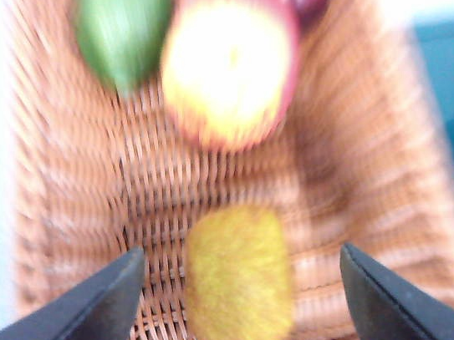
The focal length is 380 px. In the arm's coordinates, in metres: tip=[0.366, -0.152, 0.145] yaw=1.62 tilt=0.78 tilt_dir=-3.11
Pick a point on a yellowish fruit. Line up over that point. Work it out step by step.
Yellowish fruit: pixel (239, 281)
Spot straight below the gripper: (244, 279)
Offset right in the image ≈ -0.002 m
Offset up in the image ≈ -0.001 m
Image right, in the arm's axes = (cos(yaw), sin(yaw)) = (cos(1.62), sin(1.62)) = (-0.049, 0.999)
Image up, in the arm's axes = (-sin(yaw), cos(yaw)) = (-0.999, -0.049)
Move = offset right × image right + offset up × image up = -0.002 × (-0.049, 0.999) + (-0.001) × (-0.999, -0.049) = (0.001, -0.002) m
Goal = tip + move = (0.366, -0.152) + (0.001, -0.002) = (0.367, -0.154) m
Length of the move = √(0.001² + (-0.002)²) = 0.002 m
Lined up before the move (within 0.02 m)? 0.002 < 0.02, so yes
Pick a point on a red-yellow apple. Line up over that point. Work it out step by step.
Red-yellow apple: pixel (230, 73)
Spot straight below the gripper: (244, 279)
Offset right in the image ≈ -0.006 m
Offset up in the image ≈ 0.093 m
Image right, in the arm's axes = (cos(yaw), sin(yaw)) = (cos(1.62), sin(1.62)) = (-0.049, 0.999)
Image up, in the arm's axes = (-sin(yaw), cos(yaw)) = (-0.999, -0.049)
Move = offset right × image right + offset up × image up = -0.006 × (-0.049, 0.999) + 0.093 × (-0.999, -0.049) = (-0.093, -0.011) m
Goal = tip + move = (0.366, -0.152) + (-0.093, -0.011) = (0.273, -0.163) m
Length of the move = √((-0.093)² + (-0.011)²) = 0.094 m
Lined up before the move (within 0.02 m)? 0.094 ≥ 0.02, so no
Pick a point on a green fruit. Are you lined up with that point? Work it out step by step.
Green fruit: pixel (122, 23)
Spot straight below the gripper: (244, 279)
Offset right in the image ≈ -0.066 m
Offset up in the image ≈ 0.132 m
Image right, in the arm's axes = (cos(yaw), sin(yaw)) = (cos(1.62), sin(1.62)) = (-0.049, 0.999)
Image up, in the arm's axes = (-sin(yaw), cos(yaw)) = (-0.999, -0.049)
Move = offset right × image right + offset up × image up = -0.066 × (-0.049, 0.999) + 0.132 × (-0.999, -0.049) = (-0.129, -0.072) m
Goal = tip + move = (0.366, -0.152) + (-0.129, -0.072) = (0.237, -0.224) m
Length of the move = √((-0.129)² + (-0.072)²) = 0.148 m
Lined up (within 0.02 m)? 0.148 ≥ 0.02, so no
